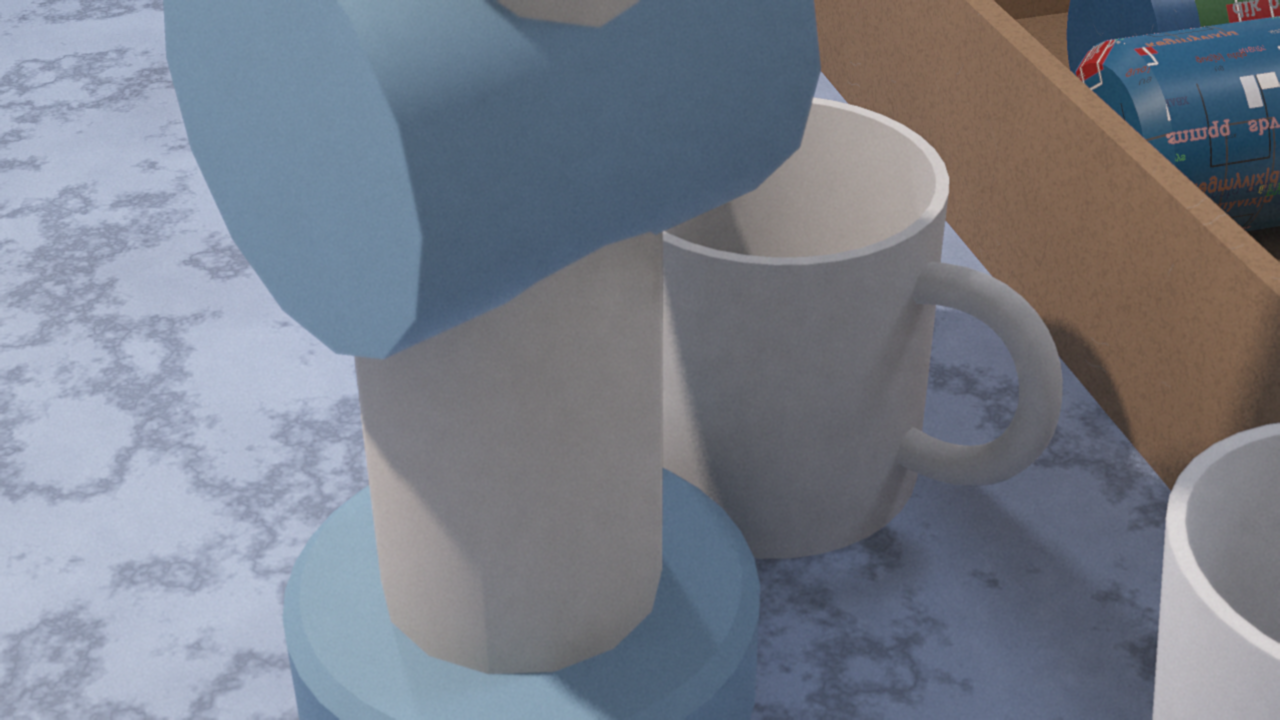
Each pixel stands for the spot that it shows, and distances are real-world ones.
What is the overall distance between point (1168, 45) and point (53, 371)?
33.7 centimetres

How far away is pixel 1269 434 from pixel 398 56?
17.2cm

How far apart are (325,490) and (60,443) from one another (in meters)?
0.077

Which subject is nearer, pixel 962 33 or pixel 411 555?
pixel 411 555

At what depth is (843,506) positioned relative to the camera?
43.5 cm

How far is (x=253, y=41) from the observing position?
28.6 centimetres

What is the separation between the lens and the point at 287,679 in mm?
407

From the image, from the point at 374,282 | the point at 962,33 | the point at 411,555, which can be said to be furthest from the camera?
the point at 962,33

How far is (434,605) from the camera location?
355 mm

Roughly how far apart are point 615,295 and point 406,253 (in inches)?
2.15

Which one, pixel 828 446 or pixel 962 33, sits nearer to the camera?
pixel 828 446

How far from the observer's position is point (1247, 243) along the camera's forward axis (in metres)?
0.417

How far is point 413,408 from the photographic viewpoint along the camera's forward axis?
1.070 feet

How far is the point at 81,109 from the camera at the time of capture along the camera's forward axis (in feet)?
2.090

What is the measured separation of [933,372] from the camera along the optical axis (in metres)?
0.503

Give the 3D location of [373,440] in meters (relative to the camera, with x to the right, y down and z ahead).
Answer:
(-0.052, 0.016, 0.343)

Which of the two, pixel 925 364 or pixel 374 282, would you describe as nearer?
pixel 374 282

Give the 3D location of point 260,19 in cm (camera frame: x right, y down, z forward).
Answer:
(-6.0, -5.4, 28.1)

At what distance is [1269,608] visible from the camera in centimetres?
34.2

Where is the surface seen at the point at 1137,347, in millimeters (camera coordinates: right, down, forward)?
(130, -3, 465)

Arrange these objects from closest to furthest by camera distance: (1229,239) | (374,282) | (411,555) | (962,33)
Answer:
1. (374,282)
2. (411,555)
3. (1229,239)
4. (962,33)

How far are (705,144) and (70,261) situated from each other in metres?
0.314

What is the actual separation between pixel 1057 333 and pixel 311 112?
0.287 metres
